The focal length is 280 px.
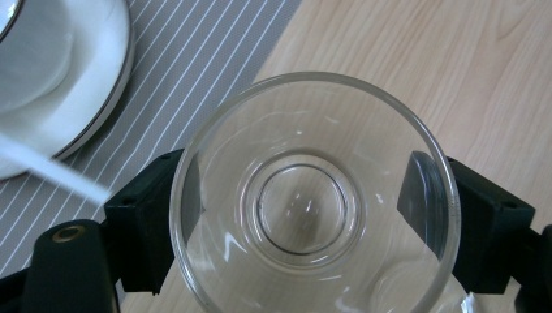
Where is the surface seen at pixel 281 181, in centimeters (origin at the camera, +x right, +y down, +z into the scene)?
(0.3, 1.3, 15.2)

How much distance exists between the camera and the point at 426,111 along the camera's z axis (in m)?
0.19

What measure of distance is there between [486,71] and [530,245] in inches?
6.69

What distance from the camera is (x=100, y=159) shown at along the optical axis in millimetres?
207

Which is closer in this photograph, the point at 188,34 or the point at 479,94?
the point at 479,94

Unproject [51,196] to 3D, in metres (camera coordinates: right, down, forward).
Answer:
(-0.164, 0.029, 0.205)

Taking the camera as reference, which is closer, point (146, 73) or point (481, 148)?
point (481, 148)

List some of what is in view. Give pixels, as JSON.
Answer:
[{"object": "glass", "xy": [311, 196]}]

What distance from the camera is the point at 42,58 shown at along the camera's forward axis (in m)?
0.18

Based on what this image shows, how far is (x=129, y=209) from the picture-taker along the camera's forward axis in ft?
0.21

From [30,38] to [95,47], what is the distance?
0.178ft

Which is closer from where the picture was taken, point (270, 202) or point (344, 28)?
point (270, 202)

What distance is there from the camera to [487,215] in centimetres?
6.7

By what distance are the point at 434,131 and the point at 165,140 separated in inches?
7.28

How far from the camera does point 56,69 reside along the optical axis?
192mm

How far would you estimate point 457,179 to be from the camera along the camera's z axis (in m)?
0.08

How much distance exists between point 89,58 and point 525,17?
31.9cm

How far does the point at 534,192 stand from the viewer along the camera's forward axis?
171 mm
